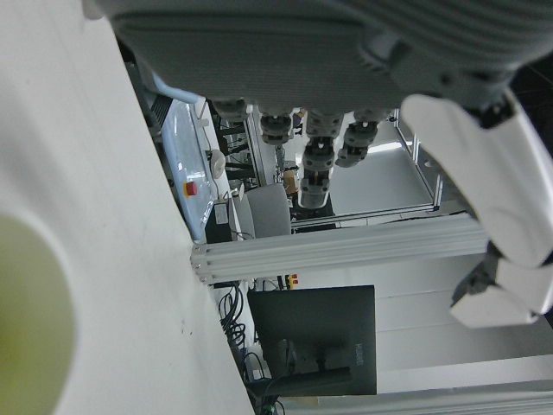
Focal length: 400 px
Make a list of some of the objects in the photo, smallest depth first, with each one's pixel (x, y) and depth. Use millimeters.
- red emergency stop button: [190, 188], 799 mm
- light blue plastic tray: [185, 144], 842 mm
- black computer monitor: [315, 341], 1095 mm

